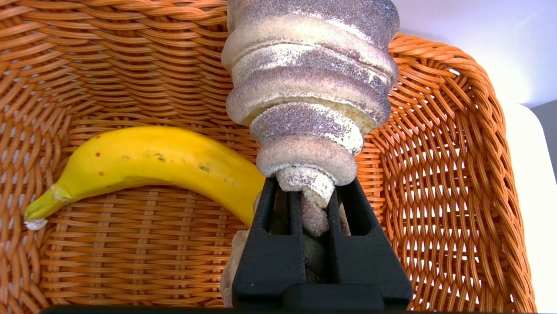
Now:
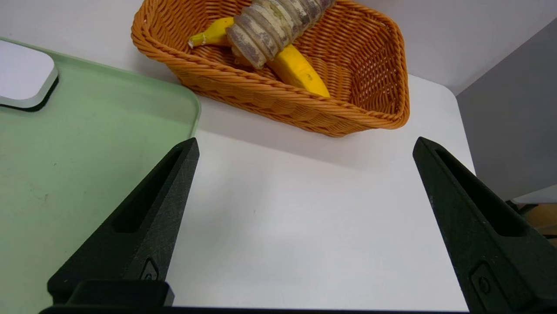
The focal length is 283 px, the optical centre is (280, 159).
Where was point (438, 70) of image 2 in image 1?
[519, 88]
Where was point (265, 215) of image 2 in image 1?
out of view
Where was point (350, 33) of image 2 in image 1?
hidden
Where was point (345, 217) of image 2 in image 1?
out of view
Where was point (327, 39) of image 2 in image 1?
hidden
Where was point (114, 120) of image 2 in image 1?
out of view
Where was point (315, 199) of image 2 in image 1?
out of view
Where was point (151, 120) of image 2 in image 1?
out of view
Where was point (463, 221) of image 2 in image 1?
on the gripper
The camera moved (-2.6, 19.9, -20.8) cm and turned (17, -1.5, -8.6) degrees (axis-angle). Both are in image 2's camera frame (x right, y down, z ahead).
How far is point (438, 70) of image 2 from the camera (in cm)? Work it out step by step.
Same point in image 1: (519, 88)
Lens distortion: small
Without the rotation = (519, 88) rotated by (-17, 1.5, 8.6) degrees = (531, 210)
Disparity in y = 210 − 70 = 140 px
Pixels from centre = 210 − 159 = 51 px
Depth = (focal length × move down − pixels from centre × move ahead) / disparity = (283 × 19.9 − 51 × (-20.8)) / 140 = (5631.7 − (-1060.8)) / 140 = 6692.5 / 140 = 47.8 cm
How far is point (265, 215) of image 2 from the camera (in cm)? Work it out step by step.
Same point in image 1: out of view, so can't triangulate
Estimated depth ≈ 30.0 cm
